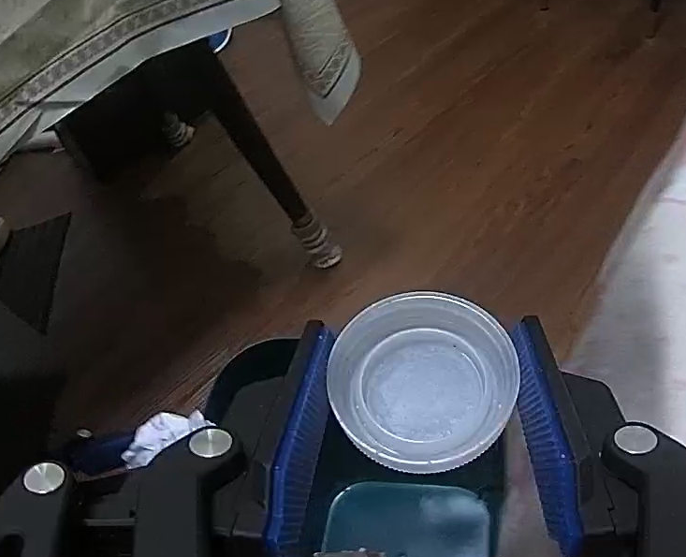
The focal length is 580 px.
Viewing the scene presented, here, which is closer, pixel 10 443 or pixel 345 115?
pixel 10 443

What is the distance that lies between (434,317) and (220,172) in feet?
3.38

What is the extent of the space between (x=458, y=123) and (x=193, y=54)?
0.57 m

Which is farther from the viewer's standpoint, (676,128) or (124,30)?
(676,128)

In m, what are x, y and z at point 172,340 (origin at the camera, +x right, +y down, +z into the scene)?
(-0.259, 0.099, 0.850)

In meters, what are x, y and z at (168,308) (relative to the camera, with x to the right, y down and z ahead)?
(-0.279, 0.054, 0.895)

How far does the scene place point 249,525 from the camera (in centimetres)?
7.1

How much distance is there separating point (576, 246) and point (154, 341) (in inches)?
25.45

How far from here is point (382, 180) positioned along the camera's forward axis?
3.190 ft

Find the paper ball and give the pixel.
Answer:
(161,436)

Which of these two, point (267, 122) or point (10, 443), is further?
point (267, 122)

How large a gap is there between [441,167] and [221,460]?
0.92m

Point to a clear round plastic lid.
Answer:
[424, 380]

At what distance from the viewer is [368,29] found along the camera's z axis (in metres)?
1.36

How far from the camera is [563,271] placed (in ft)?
2.50

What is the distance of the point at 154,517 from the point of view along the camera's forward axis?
0.221 feet

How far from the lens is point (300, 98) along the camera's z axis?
120.8cm

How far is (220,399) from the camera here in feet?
1.43

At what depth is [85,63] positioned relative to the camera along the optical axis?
0.44 m
